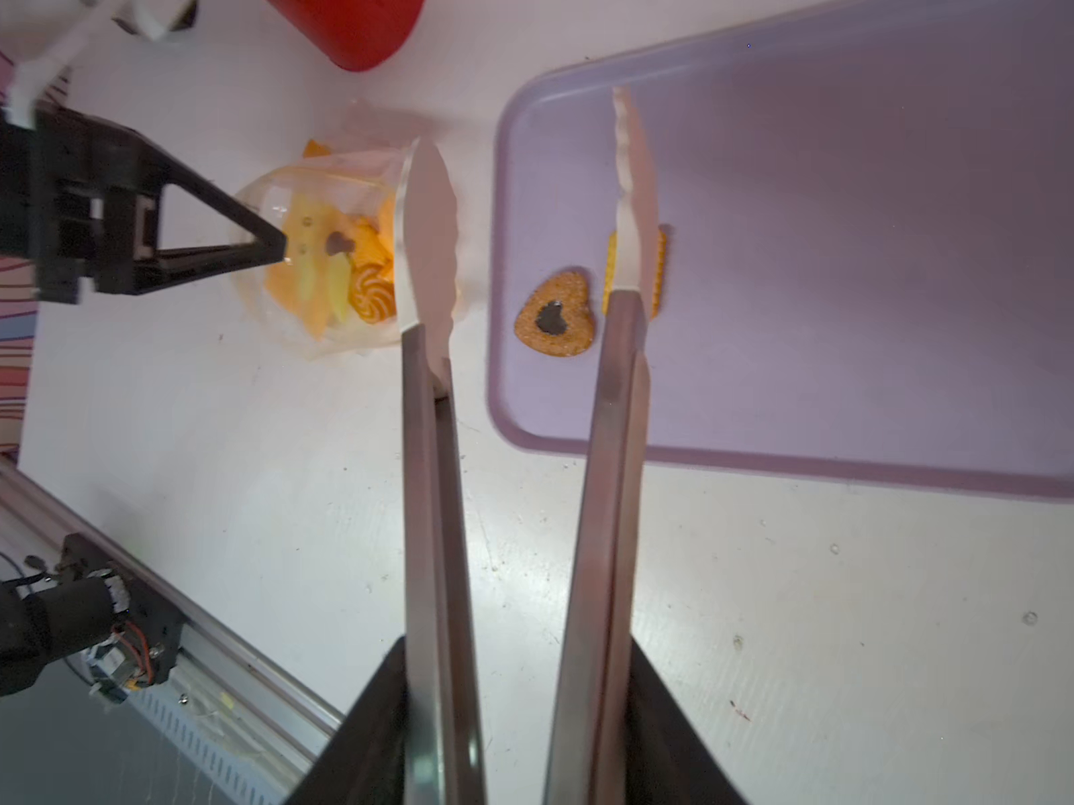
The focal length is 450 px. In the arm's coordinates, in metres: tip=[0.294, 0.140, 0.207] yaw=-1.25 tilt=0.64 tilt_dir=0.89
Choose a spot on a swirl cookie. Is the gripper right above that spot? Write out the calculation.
Swirl cookie: at (373, 296)
Going straight down, the gripper lands at: (524, 659)
Gap right in the picture ≈ -0.196 m
Gap up in the picture ≈ 0.140 m
Picture right, in the arm's axes = (cos(yaw), sin(yaw)) = (cos(-1.25), sin(-1.25)) = (0.315, -0.949)
Picture up, in the arm's axes = (-sin(yaw), cos(yaw)) = (0.949, 0.315)
Move = gap right × picture right + gap up × picture up = -0.196 × (0.315, -0.949) + 0.140 × (0.949, 0.315) = (0.071, 0.230) m
New position = tip + move = (0.294, 0.140) + (0.071, 0.230) = (0.365, 0.370) m
Length of the move = √(0.071² + 0.230²) = 0.241 m
Lined up (within 0.02 m)? 0.241 ≥ 0.02, so no
